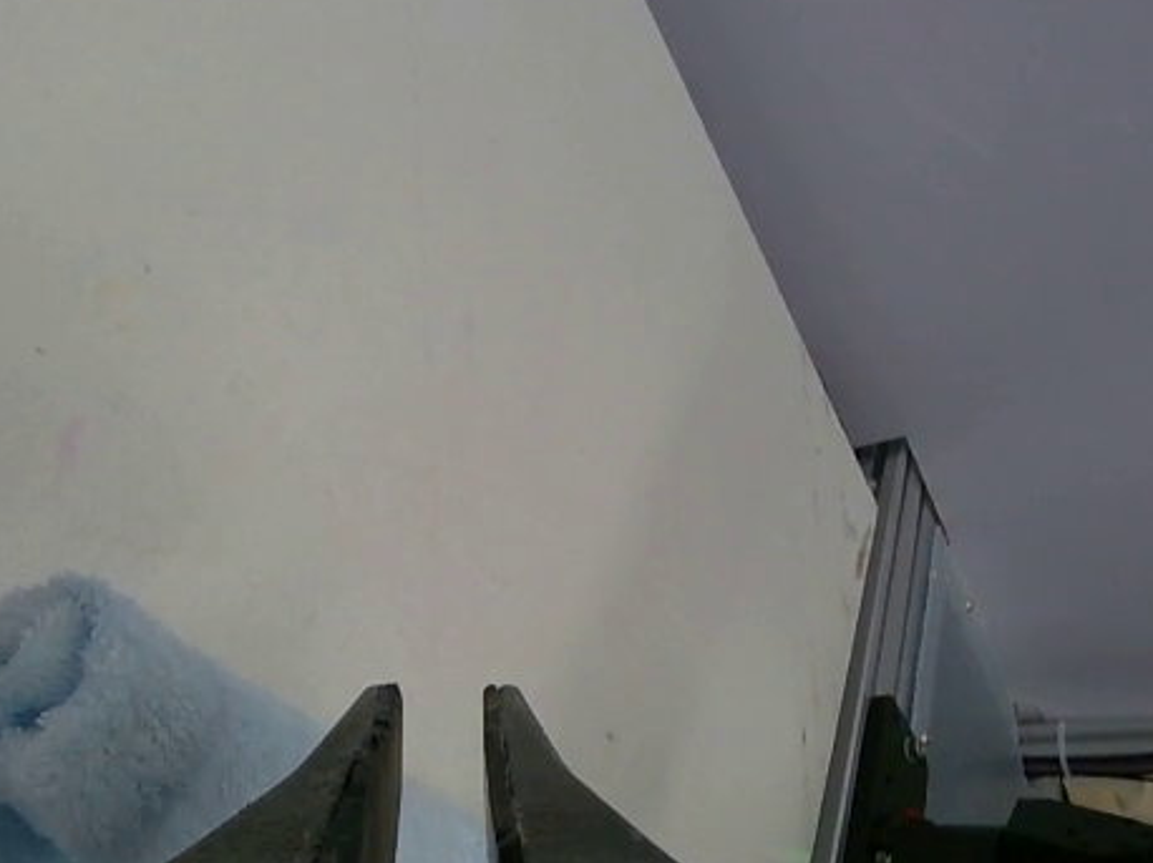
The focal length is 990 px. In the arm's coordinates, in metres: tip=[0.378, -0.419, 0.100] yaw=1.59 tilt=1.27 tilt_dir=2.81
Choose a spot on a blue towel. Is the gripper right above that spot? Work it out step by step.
Blue towel: pixel (71, 746)
Spot straight below the gripper: (219, 719)
Offset right in the picture ~ -0.026 m
Offset up in the picture ~ -0.006 m
Picture right, in the arm's axes = (cos(yaw), sin(yaw)) = (cos(1.59), sin(1.59)) = (-0.019, 1.000)
Picture up, in the arm's axes = (-sin(yaw), cos(yaw)) = (-1.000, -0.019)
Move = offset right * picture right + offset up * picture up = -0.026 * (-0.019, 1.000) + (-0.006) * (-1.000, -0.019) = (0.006, -0.026) m
New position = tip + move = (0.378, -0.419) + (0.006, -0.026) = (0.384, -0.445) m
Length of the move = sqrt(0.006**2 + (-0.026)**2) = 0.027 m
Lined up (within 0.02 m)? 0.027 >= 0.02, so no
